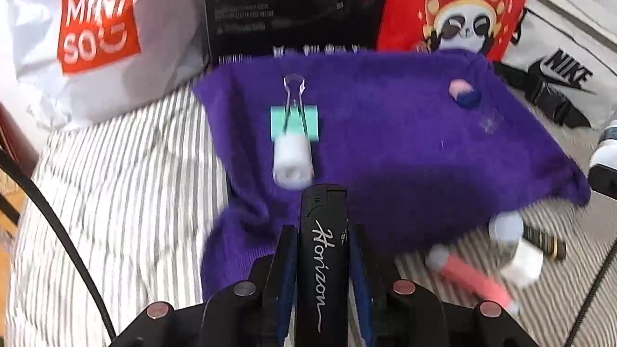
**What gripper opening do I need for the white roll near x=291, y=163? I need it in m. Roughly is fine. Digits only.**
0.03

**How far does the camera sit from the purple fleece towel? I need it in m. Roughly is fine. Digits only.**
0.24

**Let me know the depth of the white roll near x=291, y=163. I need it in m. Roughly is fine. Digits only.**
0.20

